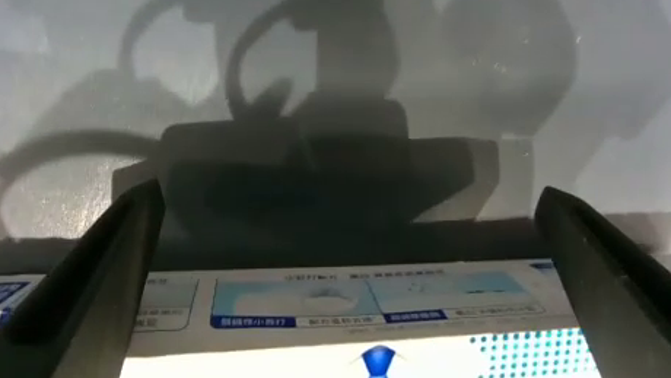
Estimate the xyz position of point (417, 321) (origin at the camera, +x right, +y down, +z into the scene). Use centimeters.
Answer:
(1.9, 3.0, 10.7)

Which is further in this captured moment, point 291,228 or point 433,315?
point 291,228

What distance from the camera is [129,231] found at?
0.102 meters

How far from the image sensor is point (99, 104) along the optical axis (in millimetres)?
123

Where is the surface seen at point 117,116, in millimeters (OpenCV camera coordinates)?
(-57, -19, 124)

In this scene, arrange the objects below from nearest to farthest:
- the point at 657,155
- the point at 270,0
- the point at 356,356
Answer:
the point at 356,356, the point at 270,0, the point at 657,155

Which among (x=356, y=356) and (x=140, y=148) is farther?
(x=140, y=148)

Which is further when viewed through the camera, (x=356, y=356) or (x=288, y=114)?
(x=288, y=114)

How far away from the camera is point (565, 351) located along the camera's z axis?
107 mm

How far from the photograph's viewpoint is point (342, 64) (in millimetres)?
132

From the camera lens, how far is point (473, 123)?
140 millimetres

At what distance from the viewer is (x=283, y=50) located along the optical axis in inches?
5.09

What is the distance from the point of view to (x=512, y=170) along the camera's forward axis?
0.144 meters

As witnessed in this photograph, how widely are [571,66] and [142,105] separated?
12.0 centimetres

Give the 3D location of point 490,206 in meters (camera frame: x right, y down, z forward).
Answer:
(0.047, 0.006, 0.146)

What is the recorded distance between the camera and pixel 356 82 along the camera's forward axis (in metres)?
0.134

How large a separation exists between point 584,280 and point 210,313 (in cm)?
8.5

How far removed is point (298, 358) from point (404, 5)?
0.095 metres

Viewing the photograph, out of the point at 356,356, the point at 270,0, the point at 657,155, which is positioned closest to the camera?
the point at 356,356

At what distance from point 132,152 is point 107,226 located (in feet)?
0.106

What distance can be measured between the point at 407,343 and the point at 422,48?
8.0 cm

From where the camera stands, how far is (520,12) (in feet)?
0.450

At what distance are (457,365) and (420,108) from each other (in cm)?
7.0
